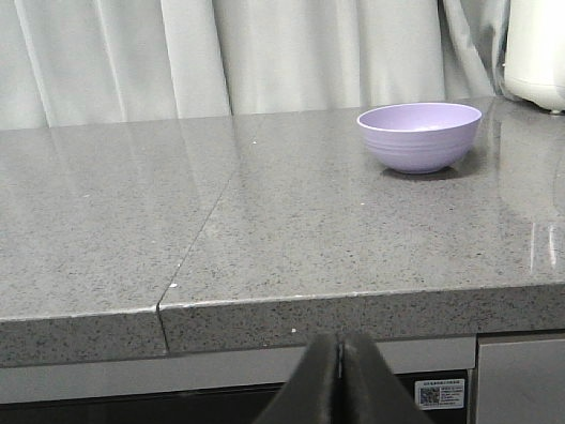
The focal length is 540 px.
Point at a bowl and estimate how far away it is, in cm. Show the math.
Location: (414, 138)
Edge pixels: (363, 138), (474, 138)
Size in the image = 474 − 363 = 111 px
Actual size ≈ 11.6 cm
Depth = focal length × actual size ÷ size in the image = 540 × 11.6 ÷ 111 = 56.4 cm
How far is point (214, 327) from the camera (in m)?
0.382
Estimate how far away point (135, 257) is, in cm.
44.9
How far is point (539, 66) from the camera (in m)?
0.774
